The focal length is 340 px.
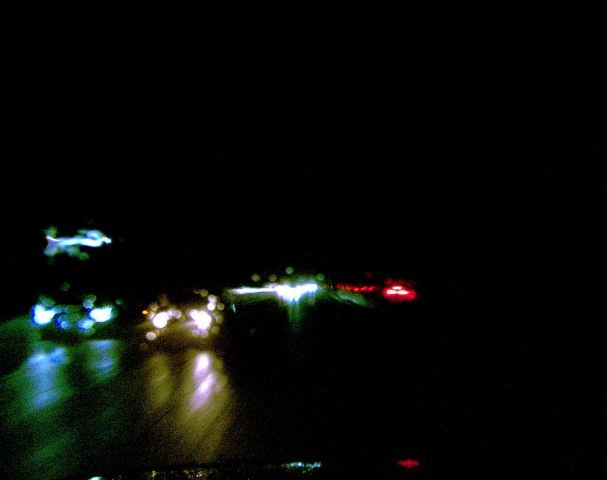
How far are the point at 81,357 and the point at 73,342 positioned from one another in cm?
328

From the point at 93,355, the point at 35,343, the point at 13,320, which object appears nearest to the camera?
the point at 93,355

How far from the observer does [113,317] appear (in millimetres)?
11484

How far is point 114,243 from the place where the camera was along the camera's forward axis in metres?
12.1

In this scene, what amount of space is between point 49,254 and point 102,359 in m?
5.80

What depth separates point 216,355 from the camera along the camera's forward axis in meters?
8.09

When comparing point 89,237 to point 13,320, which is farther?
point 13,320

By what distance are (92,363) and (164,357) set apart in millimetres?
1540

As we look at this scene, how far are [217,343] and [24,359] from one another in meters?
4.74

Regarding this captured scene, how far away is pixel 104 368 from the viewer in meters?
7.21

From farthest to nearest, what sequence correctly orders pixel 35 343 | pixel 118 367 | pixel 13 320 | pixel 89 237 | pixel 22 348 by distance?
pixel 13 320 → pixel 89 237 → pixel 35 343 → pixel 22 348 → pixel 118 367

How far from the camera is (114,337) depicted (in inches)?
464

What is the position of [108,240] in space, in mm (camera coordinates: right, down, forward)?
(-6816, 42, 12180)

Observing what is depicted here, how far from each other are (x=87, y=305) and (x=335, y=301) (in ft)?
73.3

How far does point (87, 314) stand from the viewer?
1146 cm

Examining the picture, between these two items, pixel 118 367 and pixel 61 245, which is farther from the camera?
pixel 61 245

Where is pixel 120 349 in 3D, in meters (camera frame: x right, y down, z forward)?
(-5.17, 3.08, 9.37)

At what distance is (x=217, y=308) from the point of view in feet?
33.7

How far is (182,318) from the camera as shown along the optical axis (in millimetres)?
9231

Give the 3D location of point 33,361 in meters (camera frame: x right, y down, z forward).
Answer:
(-6.57, 2.94, 8.09)

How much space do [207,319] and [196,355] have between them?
107cm

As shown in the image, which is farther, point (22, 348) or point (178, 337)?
point (22, 348)

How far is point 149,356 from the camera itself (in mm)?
8391
